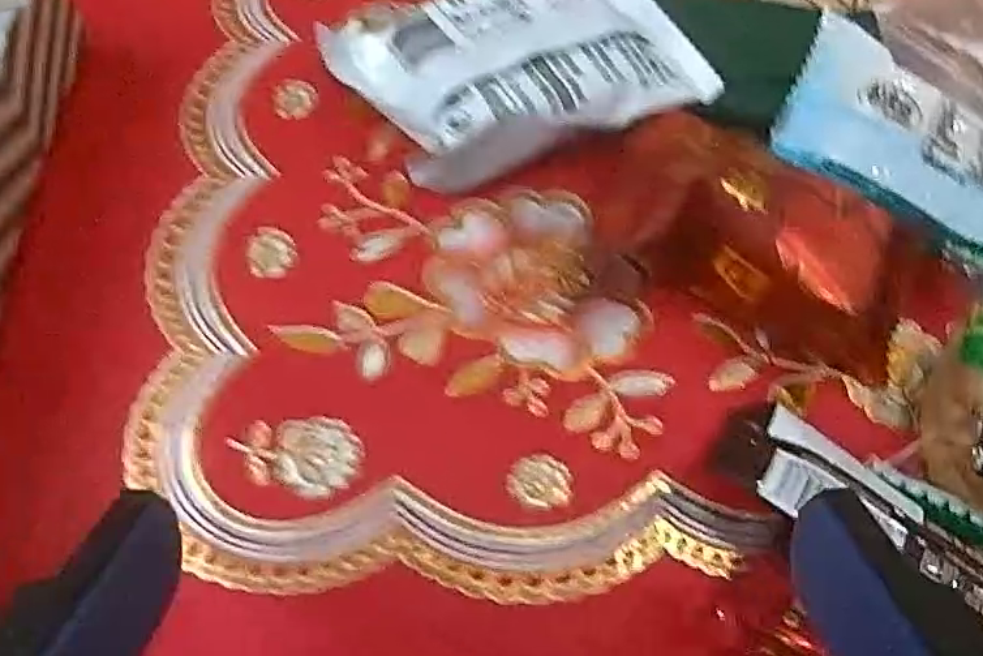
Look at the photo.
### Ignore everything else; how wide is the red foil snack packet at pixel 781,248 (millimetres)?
roughly 36 millimetres

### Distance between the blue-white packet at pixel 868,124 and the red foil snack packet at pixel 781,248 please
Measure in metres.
roughly 0.049 metres

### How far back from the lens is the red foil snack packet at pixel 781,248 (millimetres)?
roughly 153 millimetres

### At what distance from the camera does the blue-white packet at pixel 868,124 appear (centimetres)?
roughly 17.3 centimetres

